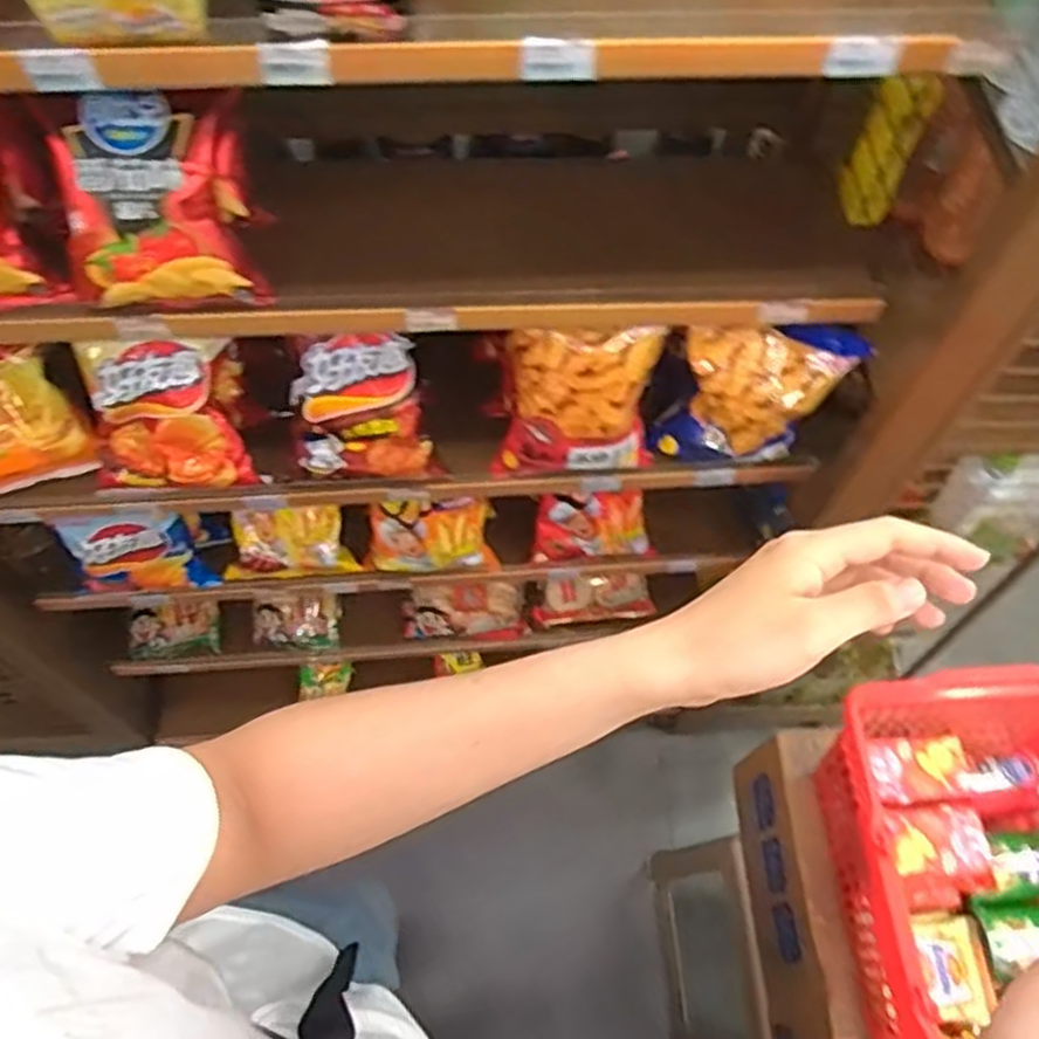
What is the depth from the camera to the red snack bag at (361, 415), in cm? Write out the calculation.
Edges: (289, 403), (421, 403)
Real span across the line of sight: about 12.9 cm
Span in the image = 421 - 289 = 132 px
Focal length: about 880 px
Distance from the camera = focal length * real span / span in the image = 880 * 12.9 / 132 = 86.0 cm
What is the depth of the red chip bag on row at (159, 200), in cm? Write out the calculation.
Edges: (77, 97), (269, 303)
Real span across the line of sight: about 22.1 cm
Span in the image = sqrt((269 - 77)^2 + (303 - 97)^2) = 282 px
Distance from the camera = focal length * real span / span in the image = 880 * 22.1 / 282 = 69.0 cm
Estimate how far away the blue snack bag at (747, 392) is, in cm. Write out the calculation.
Edges: (650, 446), (871, 347)
Real span across the line of sight: about 23.7 cm
Span in the image = sqrt((871 - 650)^2 + (446 - 347)^2) = 242 px
Distance from the camera = focal length * real span / span in the image = 880 * 23.7 / 242 = 86.2 cm
